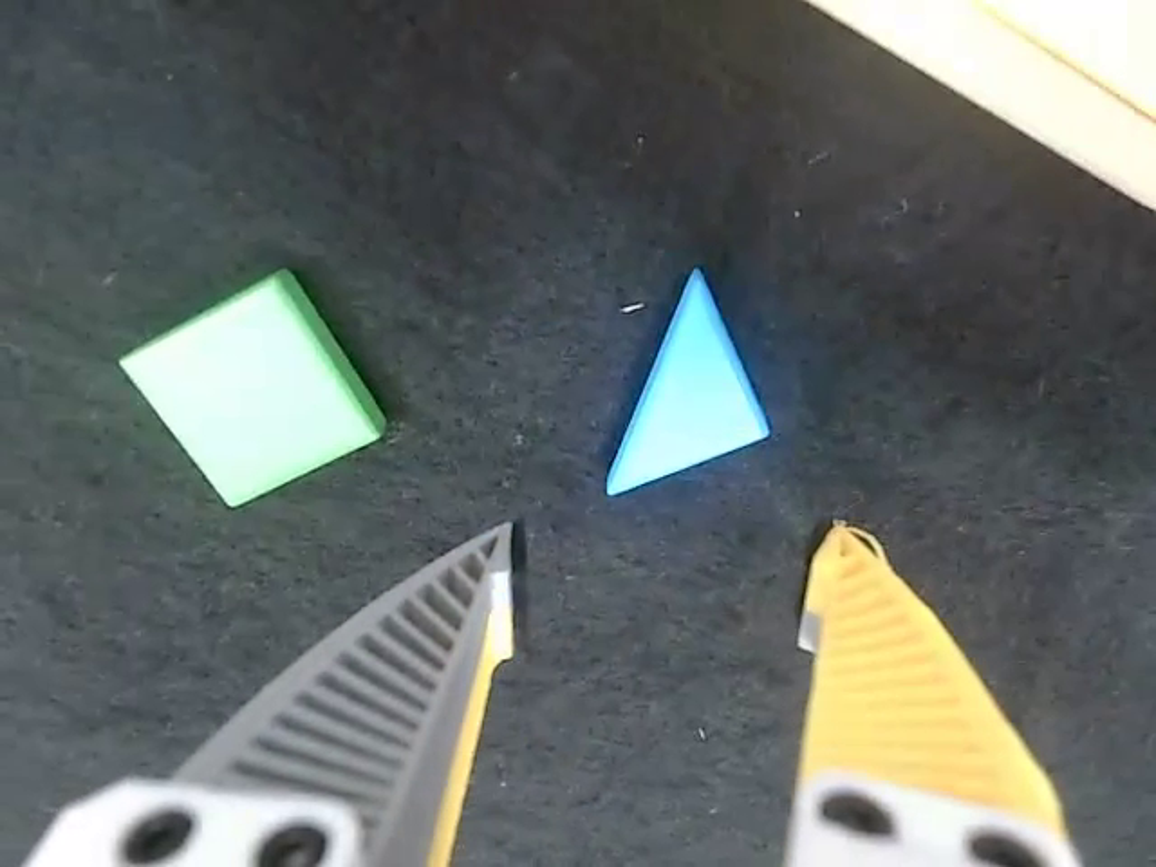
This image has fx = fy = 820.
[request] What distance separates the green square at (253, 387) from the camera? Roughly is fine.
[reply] 16 cm
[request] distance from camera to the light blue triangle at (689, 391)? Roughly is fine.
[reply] 16 cm
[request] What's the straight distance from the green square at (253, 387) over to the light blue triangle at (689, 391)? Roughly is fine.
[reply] 8 cm
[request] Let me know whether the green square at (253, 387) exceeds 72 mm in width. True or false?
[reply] false
